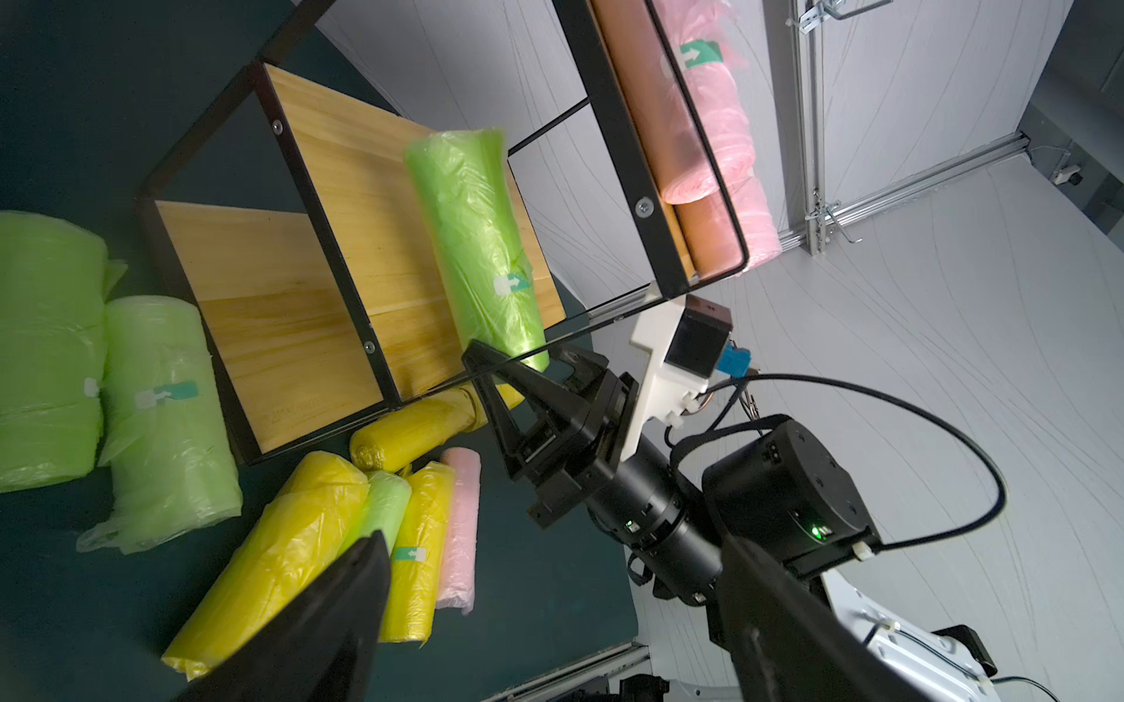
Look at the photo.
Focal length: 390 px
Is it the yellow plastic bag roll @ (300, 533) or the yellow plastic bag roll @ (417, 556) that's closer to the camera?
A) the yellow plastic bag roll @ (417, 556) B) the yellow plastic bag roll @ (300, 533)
B)

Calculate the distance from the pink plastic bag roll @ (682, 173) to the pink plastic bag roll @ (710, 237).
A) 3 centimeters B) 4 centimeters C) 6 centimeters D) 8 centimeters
A)

